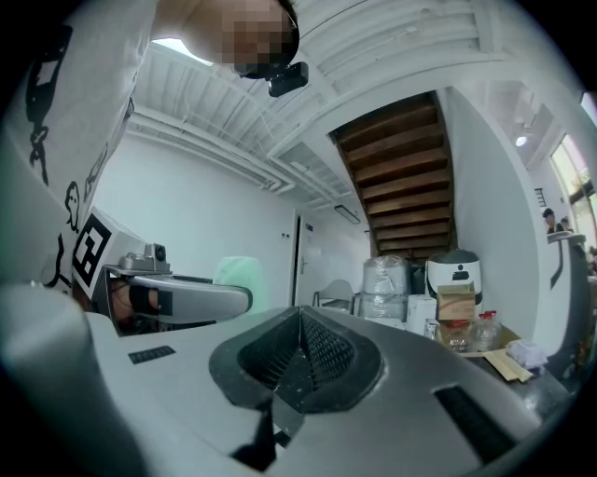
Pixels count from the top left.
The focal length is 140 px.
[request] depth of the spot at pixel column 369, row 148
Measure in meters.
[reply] 1.439
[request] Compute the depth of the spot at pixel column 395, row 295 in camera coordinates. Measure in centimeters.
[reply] 128.0
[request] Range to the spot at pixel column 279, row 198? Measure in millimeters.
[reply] 2624
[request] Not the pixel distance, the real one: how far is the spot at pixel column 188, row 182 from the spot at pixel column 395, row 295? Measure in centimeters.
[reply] 286.9
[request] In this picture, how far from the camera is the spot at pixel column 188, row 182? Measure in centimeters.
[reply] 153.0
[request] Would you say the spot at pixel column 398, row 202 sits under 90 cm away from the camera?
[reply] No.
